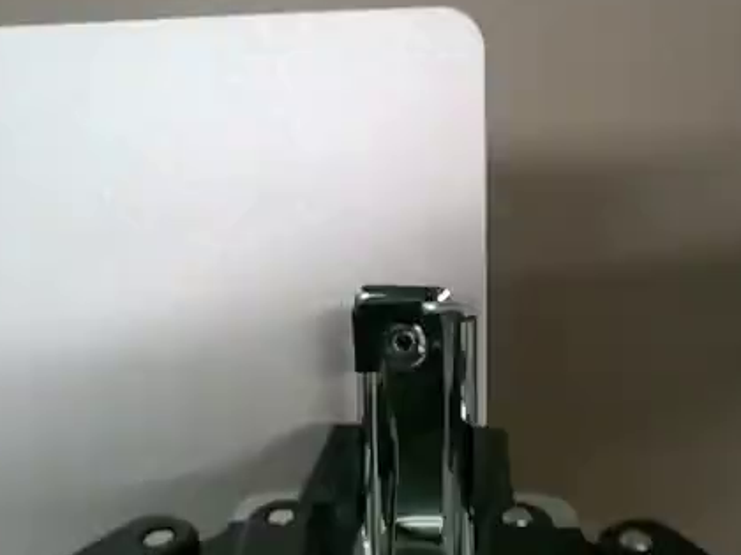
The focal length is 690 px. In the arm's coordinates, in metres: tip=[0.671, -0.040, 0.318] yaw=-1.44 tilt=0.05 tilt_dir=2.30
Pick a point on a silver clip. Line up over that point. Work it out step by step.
Silver clip: pixel (417, 487)
Spot straight below the gripper: (420, 462)
Offset right in the image ≈ 0.001 m
Offset up in the image ≈ 0.001 m
Image right, in the arm's axes = (cos(yaw), sin(yaw)) = (cos(-1.44), sin(-1.44)) = (0.130, -0.991)
Image up, in the arm's axes = (-sin(yaw), cos(yaw)) = (0.991, 0.130)
Move = offset right * image right + offset up * image up = 0.001 * (0.130, -0.991) + 0.001 * (0.991, 0.130) = (0.001, -0.001) m
Target = tip + move = (0.671, -0.040) + (0.001, -0.001) = (0.672, -0.041) m
Distance to move = sqrt(0.001^2 + (-0.001)^2) = 0.001 m
Lined up already (within 0.02 m)? 0.001 < 0.02, so yes
